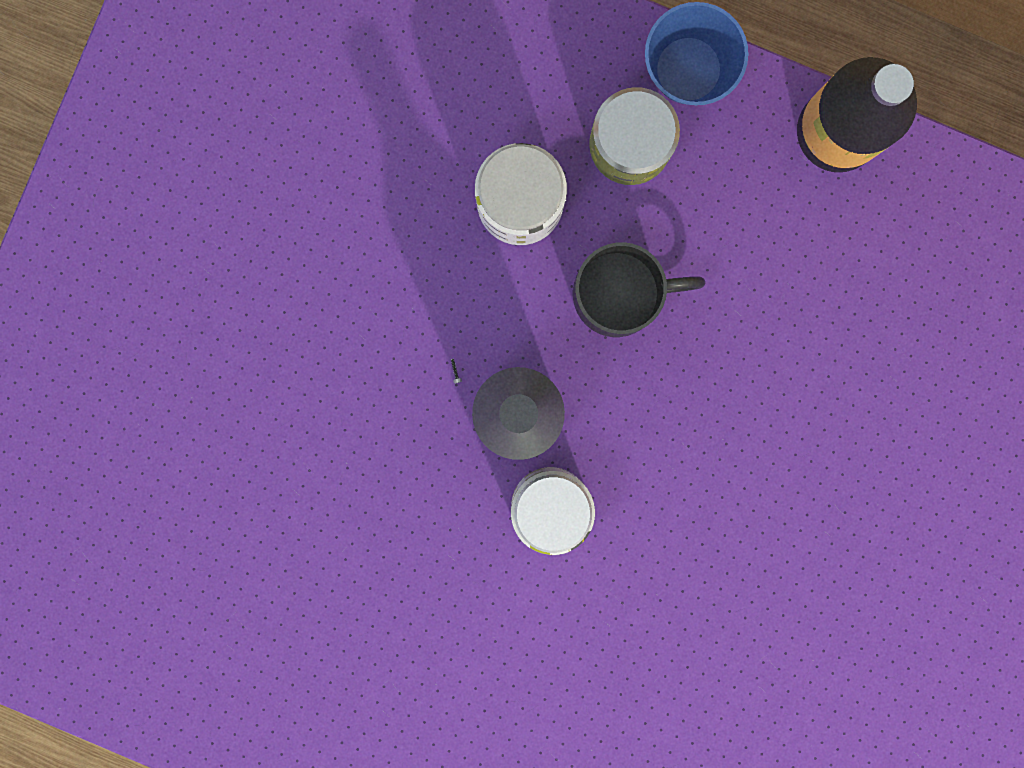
Which has the larger distance to the camera, the cup at (696,53) or the bottle at (518,413)? Answer in a sentence.
Given the cup at (696,53) and the bottle at (518,413), the farther one from the lens is the cup.
What is the distance between the camera and the can at (634,136), in metres? Round it. Answer in a sentence.
In this image, the depth of the can at (634,136) is roughly 2.0 metres.
If you measured straight from the bottle at (518,413) to the spot at (674,291) with a ruler, what would you get, in metres? Round it. Answer in a sentence.
Measured point to point, the bottle at (518,413) and the spot at (674,291) are 0.3 metres apart.
